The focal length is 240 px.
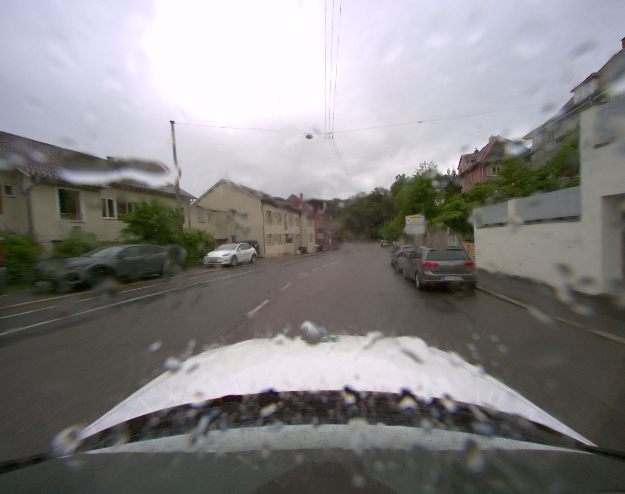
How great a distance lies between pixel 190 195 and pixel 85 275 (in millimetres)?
17205

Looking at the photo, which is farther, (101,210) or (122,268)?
(101,210)

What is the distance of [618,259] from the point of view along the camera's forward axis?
228 inches

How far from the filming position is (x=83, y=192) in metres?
14.0

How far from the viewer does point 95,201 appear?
47.8 feet

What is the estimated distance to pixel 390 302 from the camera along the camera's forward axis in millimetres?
6300

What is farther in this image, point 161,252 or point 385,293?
point 161,252

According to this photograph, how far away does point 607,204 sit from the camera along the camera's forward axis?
577 centimetres

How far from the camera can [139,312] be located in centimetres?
545

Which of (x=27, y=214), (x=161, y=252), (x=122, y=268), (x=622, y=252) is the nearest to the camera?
(x=622, y=252)

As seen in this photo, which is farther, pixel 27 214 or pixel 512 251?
pixel 27 214

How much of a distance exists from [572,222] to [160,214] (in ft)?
55.3

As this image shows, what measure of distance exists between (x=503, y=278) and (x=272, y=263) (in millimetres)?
14391

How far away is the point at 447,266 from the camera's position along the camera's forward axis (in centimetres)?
725

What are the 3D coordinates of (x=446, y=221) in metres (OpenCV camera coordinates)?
(9.82, -1.82, 17.36)

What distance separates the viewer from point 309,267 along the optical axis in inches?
608

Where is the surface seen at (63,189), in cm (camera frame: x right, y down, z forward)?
(-1340, -307, 1319)

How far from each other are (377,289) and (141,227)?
1375cm

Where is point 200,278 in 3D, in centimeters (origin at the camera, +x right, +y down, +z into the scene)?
(-512, 140, 1111)

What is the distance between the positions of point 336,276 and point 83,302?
332 inches

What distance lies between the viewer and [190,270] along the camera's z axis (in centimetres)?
1361

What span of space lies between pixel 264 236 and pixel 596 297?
25.7 meters

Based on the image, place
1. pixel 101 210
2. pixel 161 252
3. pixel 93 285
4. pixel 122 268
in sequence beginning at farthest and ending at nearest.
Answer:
pixel 101 210, pixel 161 252, pixel 122 268, pixel 93 285
